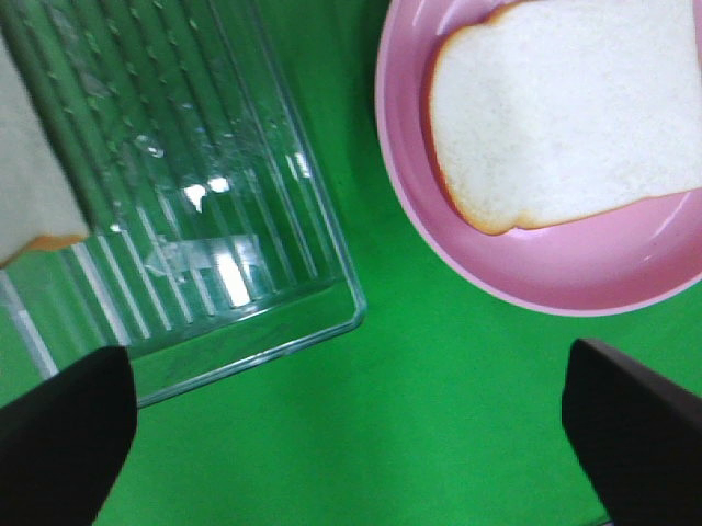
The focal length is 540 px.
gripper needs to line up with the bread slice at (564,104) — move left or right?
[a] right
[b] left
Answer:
[a] right
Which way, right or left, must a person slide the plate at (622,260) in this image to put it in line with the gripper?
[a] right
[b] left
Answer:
[b] left
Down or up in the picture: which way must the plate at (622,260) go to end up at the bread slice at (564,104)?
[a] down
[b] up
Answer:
[b] up
